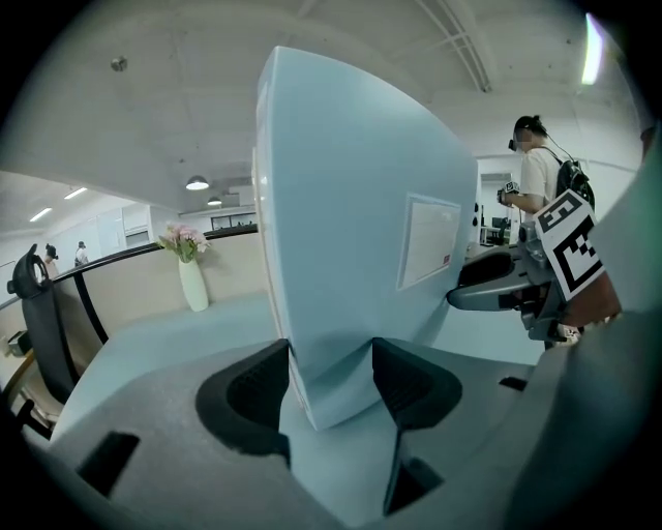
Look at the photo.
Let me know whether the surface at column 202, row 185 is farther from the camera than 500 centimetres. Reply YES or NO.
NO
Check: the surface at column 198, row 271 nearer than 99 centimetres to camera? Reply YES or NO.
YES
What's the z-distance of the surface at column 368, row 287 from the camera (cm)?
8.6 centimetres
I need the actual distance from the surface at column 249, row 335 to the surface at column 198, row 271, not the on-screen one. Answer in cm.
30.6 centimetres
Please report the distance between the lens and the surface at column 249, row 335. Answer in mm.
347 millimetres
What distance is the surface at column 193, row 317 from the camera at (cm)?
40.3 centimetres
